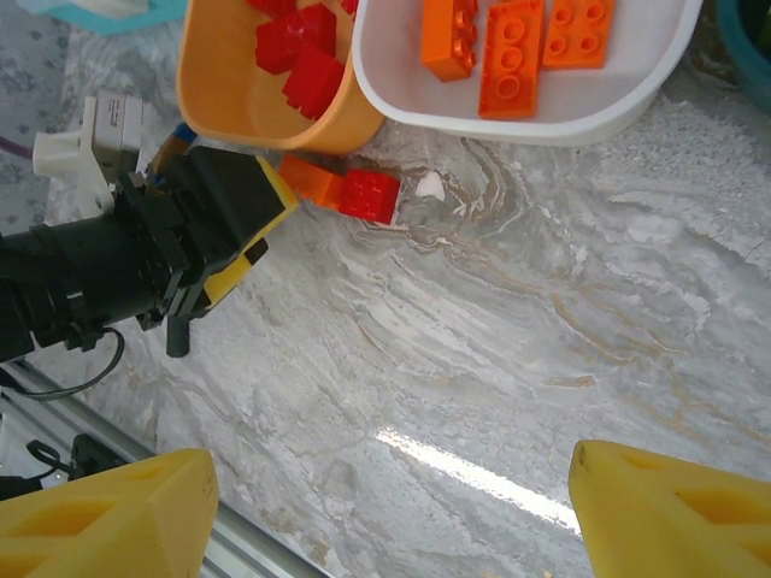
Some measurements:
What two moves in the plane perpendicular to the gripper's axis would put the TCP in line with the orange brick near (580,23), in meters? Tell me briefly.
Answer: Move 0.103 meters right and 0.095 meters up.
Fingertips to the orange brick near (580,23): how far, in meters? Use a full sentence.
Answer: The straight-line distance between the gripper tips and the orange brick near (580,23) is 0.259 meters.
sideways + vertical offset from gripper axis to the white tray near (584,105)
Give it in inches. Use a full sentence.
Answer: It's 4.3 inches right and 2.1 inches up in the gripper's frame.
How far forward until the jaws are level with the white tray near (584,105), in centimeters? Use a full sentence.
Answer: Only counting the approach direction, the white tray near (584,105) is forward of the fingertip plane by 20.7 centimeters.
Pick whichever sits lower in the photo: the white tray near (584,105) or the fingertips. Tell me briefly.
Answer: The fingertips are lower in the photo.
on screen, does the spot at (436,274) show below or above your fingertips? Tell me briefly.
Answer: In the photo, the spot at (436,274) is above the fingertips.
